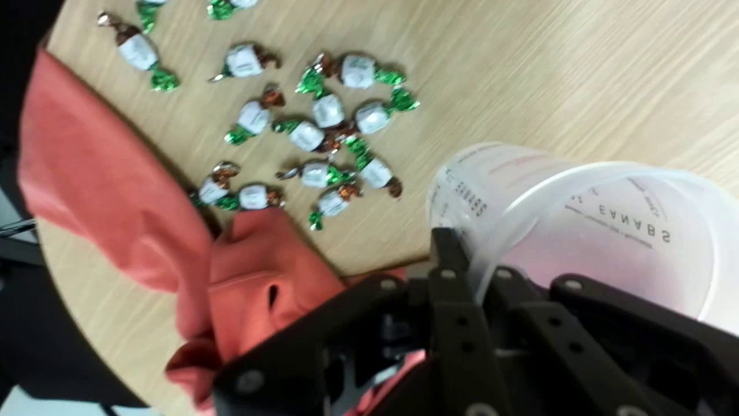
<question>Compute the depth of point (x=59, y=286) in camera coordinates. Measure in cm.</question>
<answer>45.8 centimetres</answer>
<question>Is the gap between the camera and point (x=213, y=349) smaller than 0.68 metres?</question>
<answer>Yes</answer>
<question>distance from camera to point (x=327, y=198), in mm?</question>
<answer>368 millimetres</answer>
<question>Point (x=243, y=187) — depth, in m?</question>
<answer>0.371 metres</answer>
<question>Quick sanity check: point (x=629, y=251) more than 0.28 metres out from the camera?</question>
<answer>No</answer>
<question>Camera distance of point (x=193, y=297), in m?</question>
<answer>0.373 metres</answer>
